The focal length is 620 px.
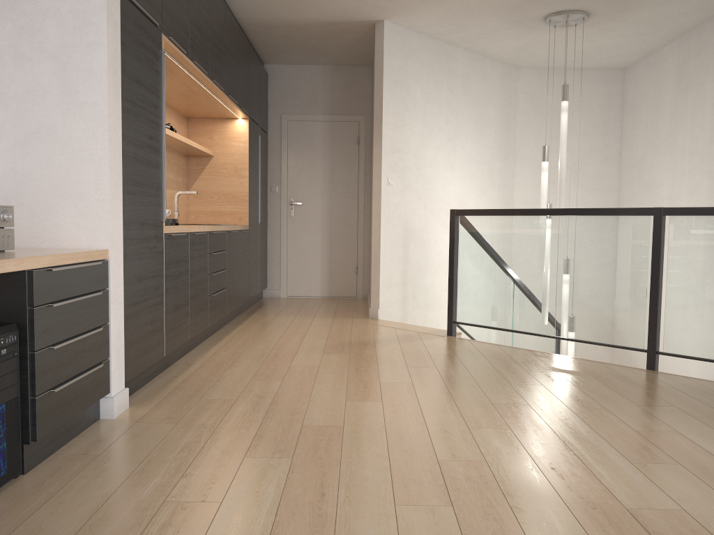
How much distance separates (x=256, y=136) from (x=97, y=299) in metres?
4.09

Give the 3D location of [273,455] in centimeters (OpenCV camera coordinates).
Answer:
(-31, 71, 233)

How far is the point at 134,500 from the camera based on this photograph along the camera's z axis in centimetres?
193

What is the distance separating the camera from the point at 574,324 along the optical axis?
13.7 feet

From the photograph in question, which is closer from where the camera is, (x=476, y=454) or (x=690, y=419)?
(x=476, y=454)

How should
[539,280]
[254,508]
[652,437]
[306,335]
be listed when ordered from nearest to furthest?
[254,508], [652,437], [539,280], [306,335]

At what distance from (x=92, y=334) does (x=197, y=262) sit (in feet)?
5.41

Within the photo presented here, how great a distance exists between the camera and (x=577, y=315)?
4.16 m

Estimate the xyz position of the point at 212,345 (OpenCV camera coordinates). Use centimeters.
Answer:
(-103, 55, 440)

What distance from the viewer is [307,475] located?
7.04 ft

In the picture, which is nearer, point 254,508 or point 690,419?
point 254,508

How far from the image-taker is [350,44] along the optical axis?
248 inches

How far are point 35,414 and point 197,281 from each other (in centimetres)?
210

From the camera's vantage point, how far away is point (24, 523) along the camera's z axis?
178 centimetres

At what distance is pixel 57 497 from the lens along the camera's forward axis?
6.38ft

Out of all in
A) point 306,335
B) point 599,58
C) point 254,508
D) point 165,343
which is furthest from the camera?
point 599,58

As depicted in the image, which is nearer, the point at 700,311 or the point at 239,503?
the point at 239,503

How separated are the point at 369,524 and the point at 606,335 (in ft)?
9.03

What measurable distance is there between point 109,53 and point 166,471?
5.75 ft

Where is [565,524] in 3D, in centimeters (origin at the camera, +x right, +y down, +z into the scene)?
(61, 76, 182)

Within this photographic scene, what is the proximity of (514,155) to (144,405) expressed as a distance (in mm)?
5470

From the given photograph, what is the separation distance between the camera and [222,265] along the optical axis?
491 centimetres

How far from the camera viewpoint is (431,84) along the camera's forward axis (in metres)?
6.04
